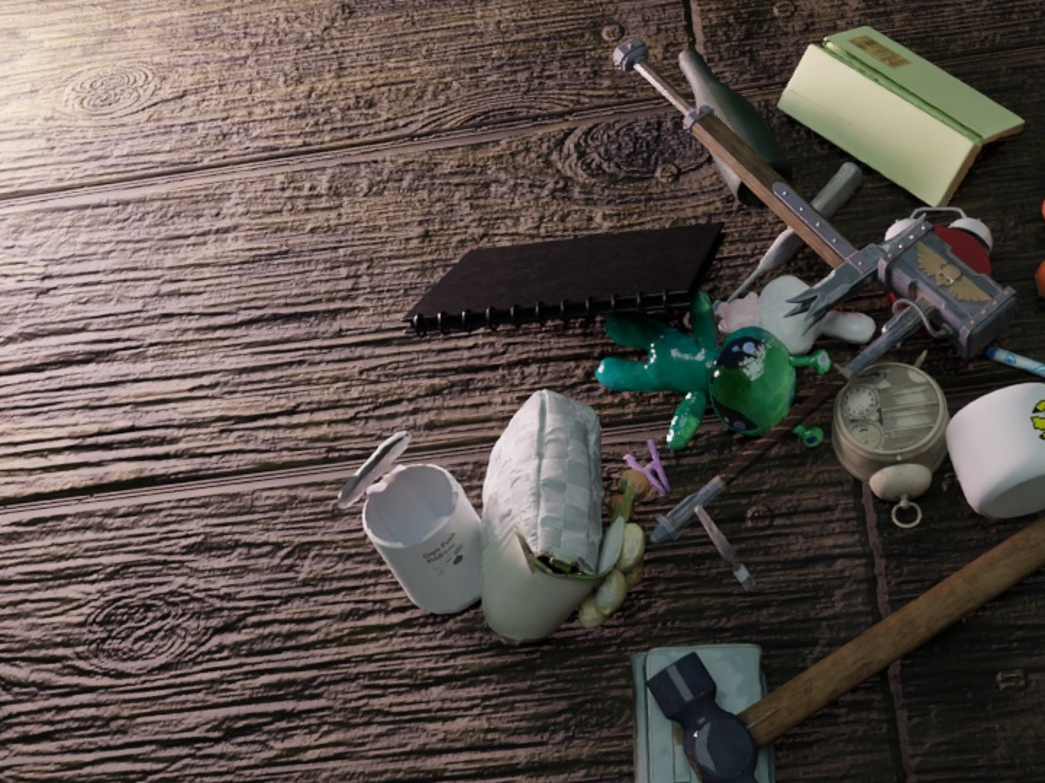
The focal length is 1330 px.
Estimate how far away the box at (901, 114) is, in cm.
115.9
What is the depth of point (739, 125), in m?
1.15
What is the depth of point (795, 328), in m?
1.06
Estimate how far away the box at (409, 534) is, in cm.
97.6
